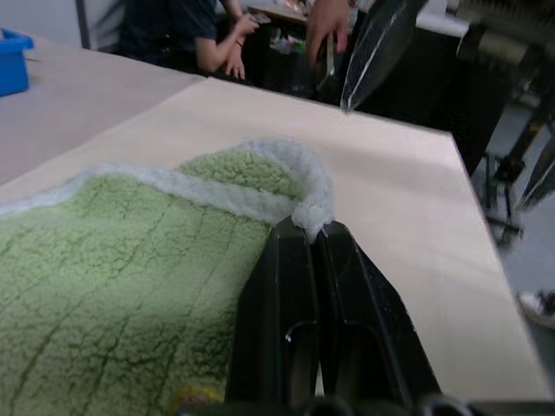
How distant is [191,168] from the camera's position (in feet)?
0.40

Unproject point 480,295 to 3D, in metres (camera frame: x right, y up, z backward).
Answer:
(0.142, -0.061, -0.235)

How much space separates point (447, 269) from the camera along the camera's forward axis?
0.832 ft

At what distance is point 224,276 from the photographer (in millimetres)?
90

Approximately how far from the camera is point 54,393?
68 mm

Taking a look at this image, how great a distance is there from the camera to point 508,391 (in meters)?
0.18

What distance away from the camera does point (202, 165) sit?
12.1 cm

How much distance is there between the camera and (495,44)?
0.465ft

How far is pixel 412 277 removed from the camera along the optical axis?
24.1cm

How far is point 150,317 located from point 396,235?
0.783 ft

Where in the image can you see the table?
(221, 108)

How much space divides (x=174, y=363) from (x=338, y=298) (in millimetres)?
37

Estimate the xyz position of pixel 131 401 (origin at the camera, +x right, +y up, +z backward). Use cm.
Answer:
(-2.8, -3.8, -6.7)

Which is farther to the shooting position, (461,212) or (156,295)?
(461,212)

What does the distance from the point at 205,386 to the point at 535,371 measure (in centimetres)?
21.0

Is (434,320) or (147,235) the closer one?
(147,235)

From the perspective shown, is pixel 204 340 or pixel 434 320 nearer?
pixel 204 340

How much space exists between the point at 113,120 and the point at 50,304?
1.171 ft
